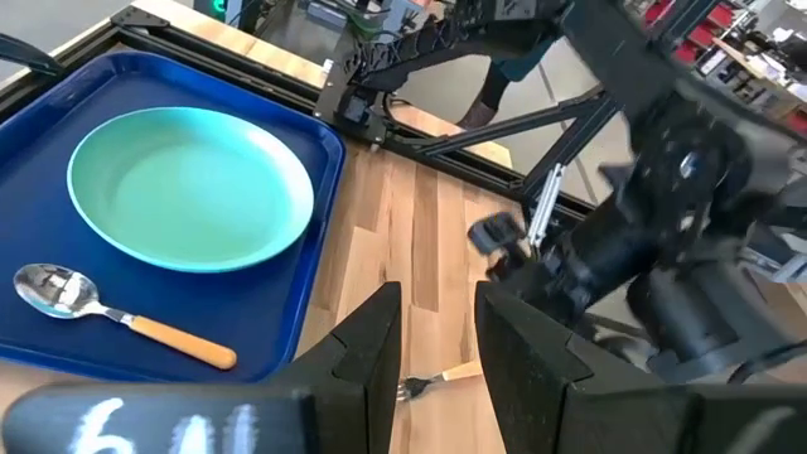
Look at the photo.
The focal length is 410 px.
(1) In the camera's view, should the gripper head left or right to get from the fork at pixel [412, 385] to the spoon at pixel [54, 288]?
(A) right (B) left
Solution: (B) left
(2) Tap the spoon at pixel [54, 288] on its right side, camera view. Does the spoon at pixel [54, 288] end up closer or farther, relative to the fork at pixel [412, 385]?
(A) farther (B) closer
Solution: (A) farther
